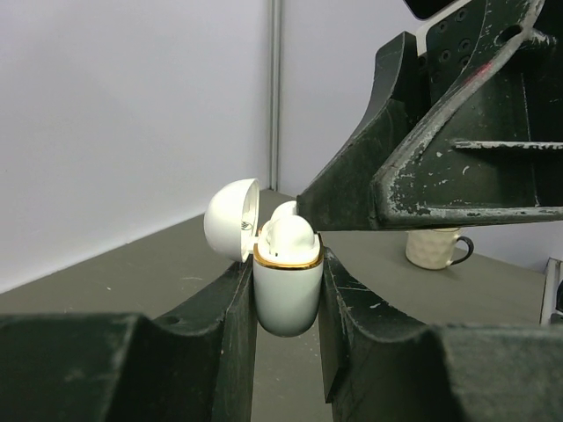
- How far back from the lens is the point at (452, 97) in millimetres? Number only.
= 108
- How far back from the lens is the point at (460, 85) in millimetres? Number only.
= 113
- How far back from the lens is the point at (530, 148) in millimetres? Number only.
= 109
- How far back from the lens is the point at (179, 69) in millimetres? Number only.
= 738
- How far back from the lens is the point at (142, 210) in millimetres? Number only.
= 760
